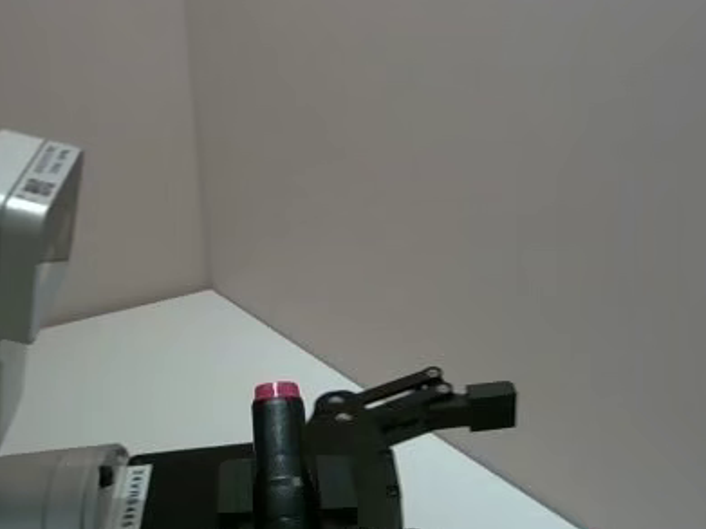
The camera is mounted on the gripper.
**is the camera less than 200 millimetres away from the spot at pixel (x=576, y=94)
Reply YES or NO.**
NO

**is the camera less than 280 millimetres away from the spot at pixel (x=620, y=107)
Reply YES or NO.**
NO

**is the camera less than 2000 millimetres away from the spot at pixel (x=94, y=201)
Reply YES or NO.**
YES

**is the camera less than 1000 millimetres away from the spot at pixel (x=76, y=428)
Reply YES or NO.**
YES

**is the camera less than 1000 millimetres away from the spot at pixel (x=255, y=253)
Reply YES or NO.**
YES

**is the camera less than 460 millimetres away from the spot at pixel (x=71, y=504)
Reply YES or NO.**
YES

